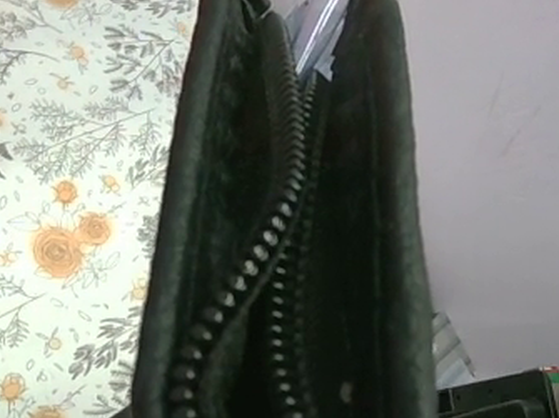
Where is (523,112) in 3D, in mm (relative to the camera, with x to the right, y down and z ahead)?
(247, -97, 676)

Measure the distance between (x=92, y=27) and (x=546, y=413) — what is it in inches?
22.26

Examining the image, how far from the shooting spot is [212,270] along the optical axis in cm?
7.3

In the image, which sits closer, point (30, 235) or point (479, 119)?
point (30, 235)

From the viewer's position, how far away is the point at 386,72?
0.082 m

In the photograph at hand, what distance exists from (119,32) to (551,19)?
416mm

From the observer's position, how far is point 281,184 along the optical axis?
8.1 cm

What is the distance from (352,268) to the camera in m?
0.074

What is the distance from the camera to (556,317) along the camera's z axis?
717mm

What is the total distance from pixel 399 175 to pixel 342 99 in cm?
1.9

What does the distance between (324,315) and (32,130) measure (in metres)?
0.540

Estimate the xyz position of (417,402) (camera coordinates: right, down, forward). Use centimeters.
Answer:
(1.3, 1.8, 6.1)

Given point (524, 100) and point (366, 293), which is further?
point (524, 100)

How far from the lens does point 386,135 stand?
77mm

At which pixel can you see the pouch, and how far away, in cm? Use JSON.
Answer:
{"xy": [292, 288], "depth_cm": 7.6}

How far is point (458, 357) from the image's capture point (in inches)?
31.76

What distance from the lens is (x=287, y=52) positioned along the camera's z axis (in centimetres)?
9.6
